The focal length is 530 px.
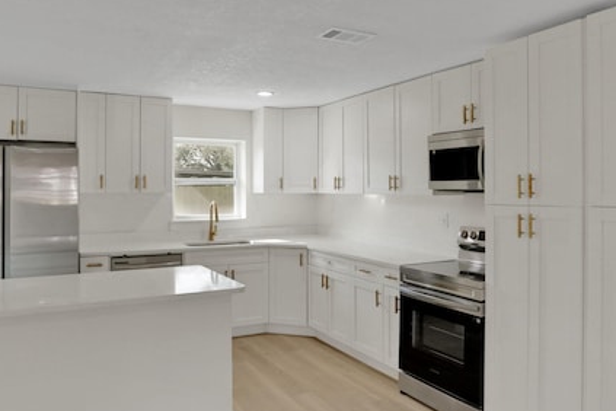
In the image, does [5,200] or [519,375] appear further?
[5,200]

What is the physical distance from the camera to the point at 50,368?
8.75 ft

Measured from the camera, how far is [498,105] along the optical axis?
2.97 m

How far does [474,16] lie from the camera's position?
8.64 ft

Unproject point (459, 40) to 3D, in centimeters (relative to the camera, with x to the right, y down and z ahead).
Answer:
(89, -98, 304)

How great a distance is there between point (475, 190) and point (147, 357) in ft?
7.22

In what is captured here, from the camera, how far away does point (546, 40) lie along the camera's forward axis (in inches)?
105

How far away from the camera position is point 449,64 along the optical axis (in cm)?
362

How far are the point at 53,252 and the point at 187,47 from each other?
2.18m

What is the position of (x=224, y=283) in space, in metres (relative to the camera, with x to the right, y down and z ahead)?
(-0.49, 0.46, 3.14)

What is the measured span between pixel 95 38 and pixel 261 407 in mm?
2520

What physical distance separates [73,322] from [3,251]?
6.16ft

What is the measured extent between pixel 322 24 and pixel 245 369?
2718mm

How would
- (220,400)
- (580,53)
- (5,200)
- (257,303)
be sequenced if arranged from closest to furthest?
1. (580,53)
2. (220,400)
3. (5,200)
4. (257,303)

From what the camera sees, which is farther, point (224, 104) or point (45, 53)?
point (224, 104)

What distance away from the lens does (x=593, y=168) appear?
2.49 meters

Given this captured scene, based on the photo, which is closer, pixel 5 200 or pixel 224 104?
pixel 5 200

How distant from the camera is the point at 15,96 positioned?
4402mm

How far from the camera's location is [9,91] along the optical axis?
4.38 meters

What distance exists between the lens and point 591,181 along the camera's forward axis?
8.20ft

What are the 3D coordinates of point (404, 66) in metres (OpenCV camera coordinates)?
(0.68, -0.99, 3.68)

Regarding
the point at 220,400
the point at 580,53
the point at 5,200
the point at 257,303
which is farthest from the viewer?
the point at 257,303

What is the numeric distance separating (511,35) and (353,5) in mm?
1051
